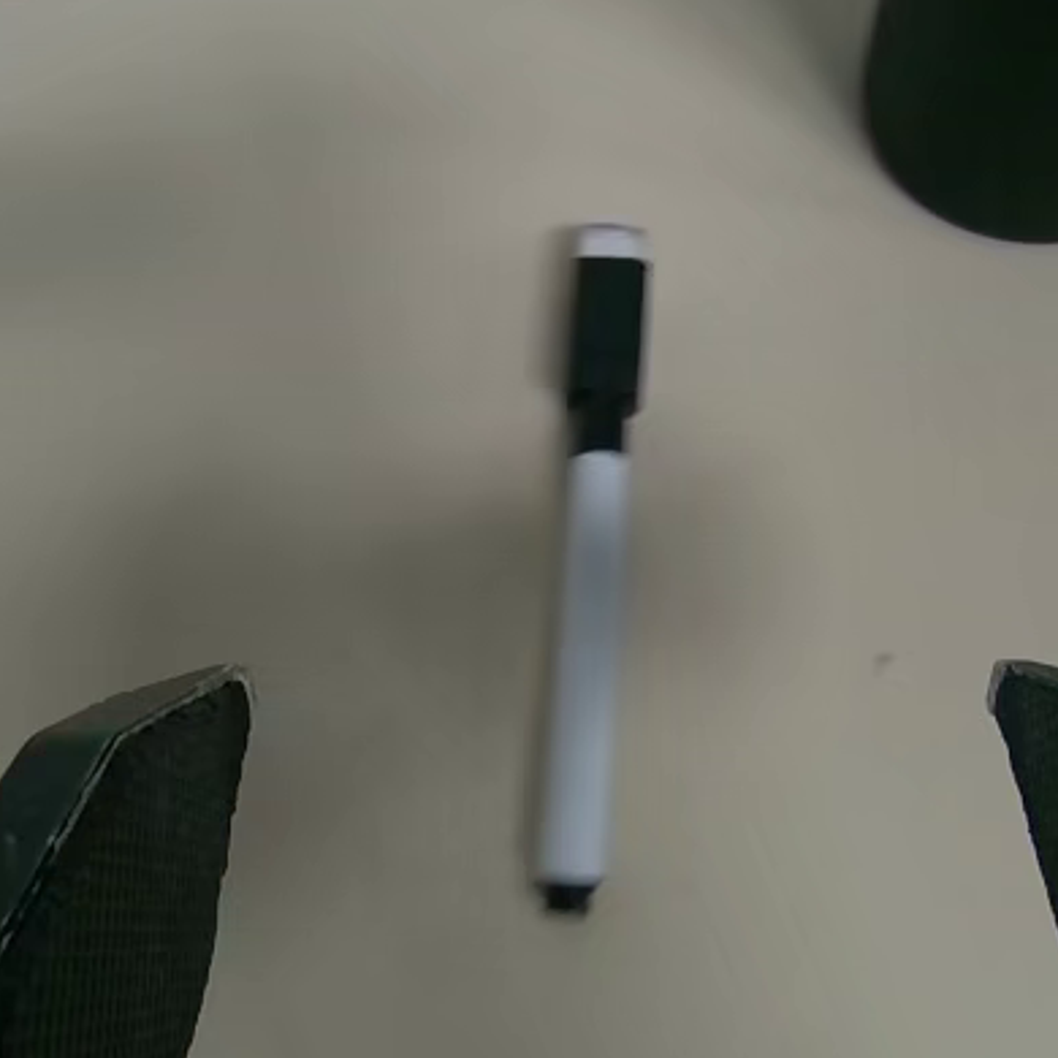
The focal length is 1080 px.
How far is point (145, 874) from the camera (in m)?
0.076
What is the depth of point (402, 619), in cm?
17.1
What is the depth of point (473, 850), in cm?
16.0
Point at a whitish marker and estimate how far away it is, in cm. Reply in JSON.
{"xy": [587, 644], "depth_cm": 16.9}
